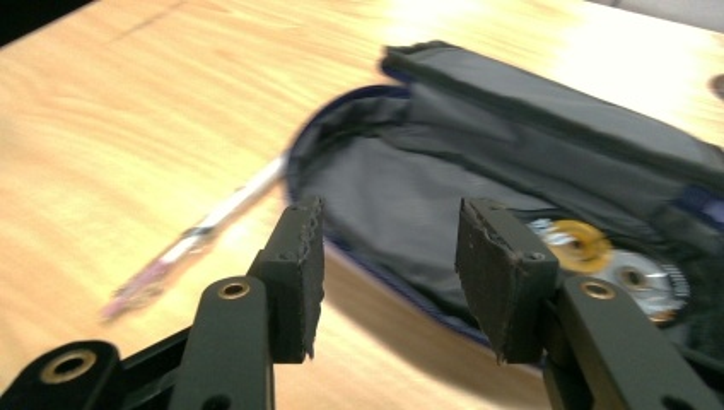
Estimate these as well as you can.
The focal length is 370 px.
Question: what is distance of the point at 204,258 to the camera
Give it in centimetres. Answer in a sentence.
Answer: The estimated depth of the point at 204,258 from the camera is 20.4 centimetres.

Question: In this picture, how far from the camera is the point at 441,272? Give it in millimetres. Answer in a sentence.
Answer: From the lens, the point at 441,272 is about 185 millimetres away.

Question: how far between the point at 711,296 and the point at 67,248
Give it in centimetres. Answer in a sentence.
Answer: The straight-line distance between the point at 711,296 and the point at 67,248 is 33.2 centimetres.

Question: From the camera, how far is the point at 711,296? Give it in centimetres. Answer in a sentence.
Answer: In camera coordinates, the point at 711,296 has a depth of 17.3 centimetres.

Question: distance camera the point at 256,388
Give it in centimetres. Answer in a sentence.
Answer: The z-distance from the camera to the point at 256,388 is 4.7 centimetres.

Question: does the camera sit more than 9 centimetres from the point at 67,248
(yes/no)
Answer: Yes

